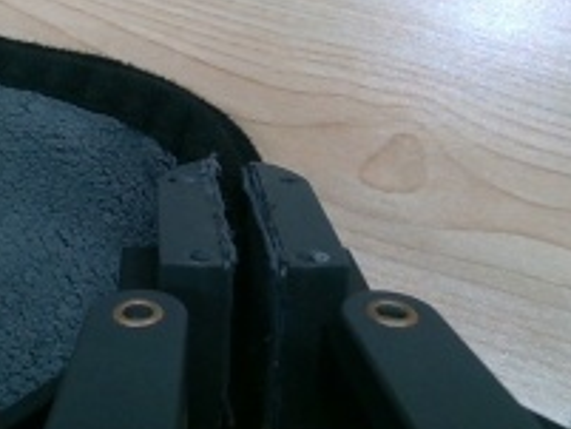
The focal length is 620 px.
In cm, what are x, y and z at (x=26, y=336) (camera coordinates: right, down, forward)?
(-3.8, 1.8, 8.7)

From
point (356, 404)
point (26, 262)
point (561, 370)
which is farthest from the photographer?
point (561, 370)

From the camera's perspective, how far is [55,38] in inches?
5.36

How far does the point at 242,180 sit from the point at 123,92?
1.30 inches

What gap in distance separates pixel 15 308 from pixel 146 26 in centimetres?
7.8

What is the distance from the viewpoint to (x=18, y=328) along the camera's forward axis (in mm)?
87

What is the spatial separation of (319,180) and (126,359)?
0.233 feet

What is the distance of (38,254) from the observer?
93 millimetres

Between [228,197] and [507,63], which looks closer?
[228,197]

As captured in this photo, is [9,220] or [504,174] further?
[504,174]

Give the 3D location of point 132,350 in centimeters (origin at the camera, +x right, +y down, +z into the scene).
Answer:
(-1.6, 1.4, 6.4)

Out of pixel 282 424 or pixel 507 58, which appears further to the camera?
pixel 507 58

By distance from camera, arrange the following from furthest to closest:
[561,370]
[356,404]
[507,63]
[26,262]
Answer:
[507,63] → [561,370] → [26,262] → [356,404]

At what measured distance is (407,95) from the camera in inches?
5.38

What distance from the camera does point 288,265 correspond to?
7.5 centimetres

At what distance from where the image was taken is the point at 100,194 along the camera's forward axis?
0.328 ft

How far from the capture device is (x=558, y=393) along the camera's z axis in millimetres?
113

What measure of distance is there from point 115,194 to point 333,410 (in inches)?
1.93

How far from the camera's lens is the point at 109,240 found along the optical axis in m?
0.095

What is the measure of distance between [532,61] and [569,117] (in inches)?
0.60

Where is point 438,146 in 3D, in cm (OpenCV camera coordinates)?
(3.0, -1.4, 13.2)

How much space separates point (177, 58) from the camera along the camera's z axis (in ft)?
0.448

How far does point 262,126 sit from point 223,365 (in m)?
0.065
